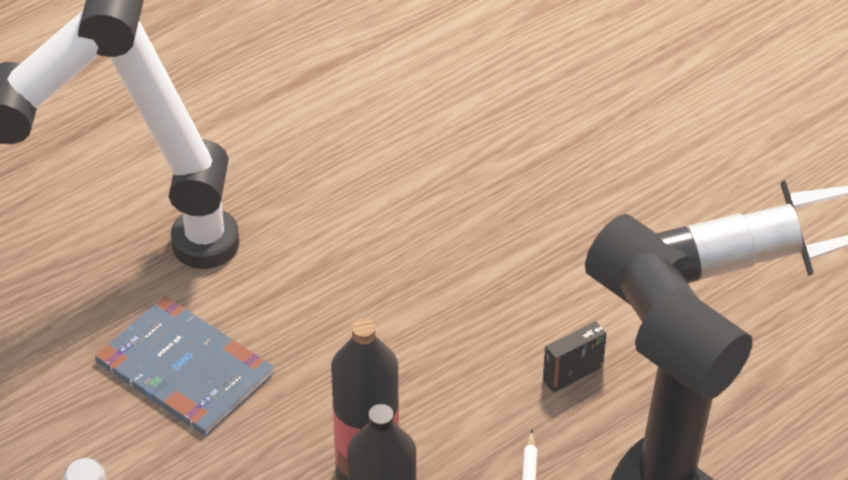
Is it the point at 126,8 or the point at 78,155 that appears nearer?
the point at 126,8

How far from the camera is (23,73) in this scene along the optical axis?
9.676 feet

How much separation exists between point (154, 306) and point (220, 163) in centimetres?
23.1

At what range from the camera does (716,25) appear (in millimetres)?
3627

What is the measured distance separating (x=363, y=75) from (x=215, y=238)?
0.453 meters

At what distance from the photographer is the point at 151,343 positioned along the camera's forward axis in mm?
3138

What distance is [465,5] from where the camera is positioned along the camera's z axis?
3658 millimetres

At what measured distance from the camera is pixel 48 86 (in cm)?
295.3

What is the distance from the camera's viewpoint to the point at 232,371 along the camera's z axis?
3104 millimetres

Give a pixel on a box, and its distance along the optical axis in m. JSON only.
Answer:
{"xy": [574, 356], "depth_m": 3.066}

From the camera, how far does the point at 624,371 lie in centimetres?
312.6

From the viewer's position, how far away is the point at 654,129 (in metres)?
3.460

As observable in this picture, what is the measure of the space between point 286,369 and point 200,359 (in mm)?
124

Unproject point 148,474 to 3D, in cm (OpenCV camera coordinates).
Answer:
(-38.0, 32.3, 300.0)

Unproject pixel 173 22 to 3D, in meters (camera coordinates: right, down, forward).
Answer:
(-0.417, -0.362, 3.627)

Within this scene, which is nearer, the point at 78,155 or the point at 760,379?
the point at 760,379

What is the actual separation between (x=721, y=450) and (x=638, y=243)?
414 millimetres

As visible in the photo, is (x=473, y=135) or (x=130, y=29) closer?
(x=130, y=29)
